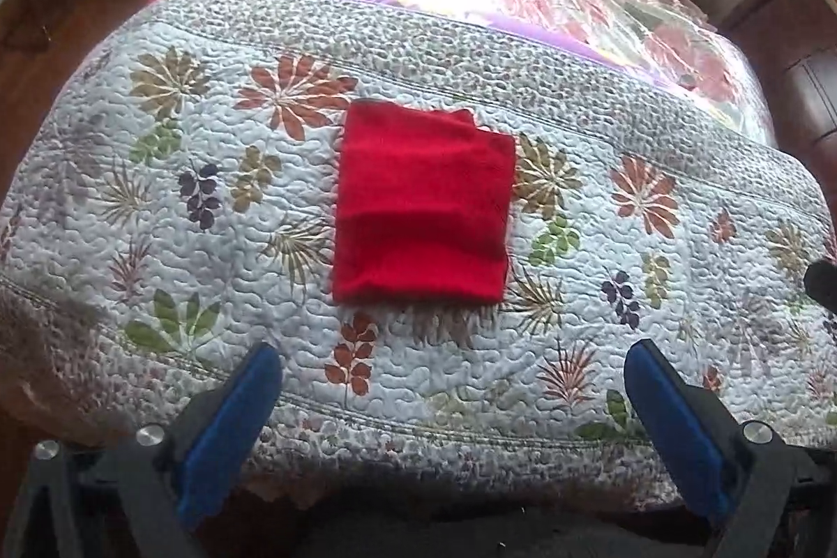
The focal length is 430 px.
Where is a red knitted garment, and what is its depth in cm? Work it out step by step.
Location: (422, 206)
Endpoints: (336, 200), (509, 211)
Size in pixels = sqrt((509 - 336)^2 + (211 - 200)^2) = 173 px
True size ≈ 11.9 cm
Distance = focal length * true size / size in pixels = 430 * 11.9 / 173 = 29.6 cm
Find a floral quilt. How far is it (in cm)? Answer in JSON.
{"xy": [592, 305], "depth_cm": 29.7}
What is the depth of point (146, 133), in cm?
25.8
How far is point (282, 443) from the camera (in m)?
0.219
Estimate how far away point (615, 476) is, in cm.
26.3
